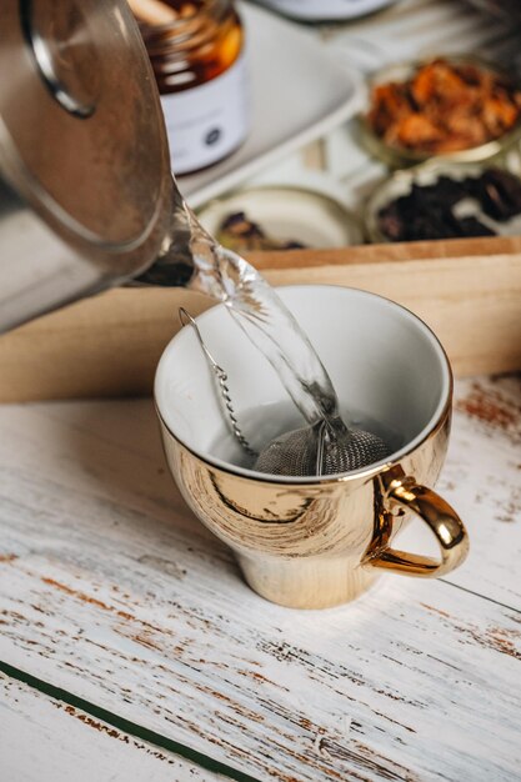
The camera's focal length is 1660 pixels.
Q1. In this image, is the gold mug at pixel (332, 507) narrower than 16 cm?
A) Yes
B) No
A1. A)

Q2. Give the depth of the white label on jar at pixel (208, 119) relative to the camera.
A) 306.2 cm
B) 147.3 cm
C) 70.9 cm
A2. C)

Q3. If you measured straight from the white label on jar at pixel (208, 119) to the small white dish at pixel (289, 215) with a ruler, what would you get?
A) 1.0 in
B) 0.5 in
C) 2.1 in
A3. C)

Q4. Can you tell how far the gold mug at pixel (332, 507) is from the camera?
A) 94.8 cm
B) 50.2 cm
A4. B)

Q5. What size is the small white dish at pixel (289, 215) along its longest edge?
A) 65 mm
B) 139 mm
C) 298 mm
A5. A)

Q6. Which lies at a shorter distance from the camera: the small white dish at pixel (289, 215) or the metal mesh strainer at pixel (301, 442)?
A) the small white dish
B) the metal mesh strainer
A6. B)

